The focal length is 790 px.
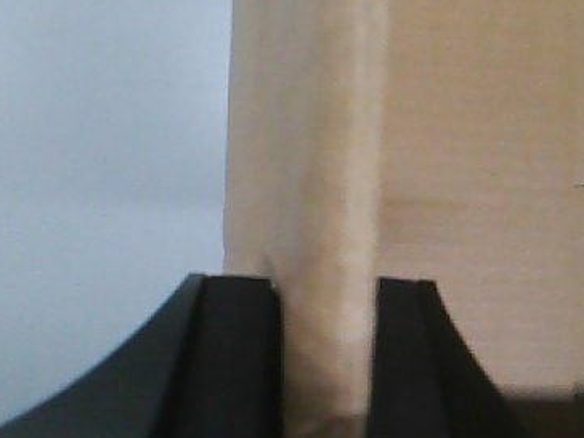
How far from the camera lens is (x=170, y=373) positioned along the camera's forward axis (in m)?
0.085

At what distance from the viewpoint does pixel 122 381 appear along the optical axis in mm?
84

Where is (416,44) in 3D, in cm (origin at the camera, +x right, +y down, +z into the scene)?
(5.4, -7.6, 33.9)

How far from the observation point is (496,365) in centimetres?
33.8

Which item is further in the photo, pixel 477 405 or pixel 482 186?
pixel 482 186

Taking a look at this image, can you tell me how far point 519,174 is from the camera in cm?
33.7

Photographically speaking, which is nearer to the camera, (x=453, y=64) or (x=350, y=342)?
(x=350, y=342)

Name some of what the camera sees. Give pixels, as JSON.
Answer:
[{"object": "plain grey floor", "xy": [7, 93]}]

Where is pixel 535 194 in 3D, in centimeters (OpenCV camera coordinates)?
(10.4, -1.0, 34.0)

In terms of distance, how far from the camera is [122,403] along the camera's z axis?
79 mm

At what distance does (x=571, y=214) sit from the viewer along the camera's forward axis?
0.342m

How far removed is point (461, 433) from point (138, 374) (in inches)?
1.32

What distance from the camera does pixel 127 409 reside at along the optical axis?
0.254ft

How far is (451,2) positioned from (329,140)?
271 millimetres

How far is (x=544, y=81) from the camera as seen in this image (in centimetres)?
34.3

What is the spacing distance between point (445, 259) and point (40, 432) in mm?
265

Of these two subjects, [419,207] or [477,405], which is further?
[419,207]

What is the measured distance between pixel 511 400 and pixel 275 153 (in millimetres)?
256
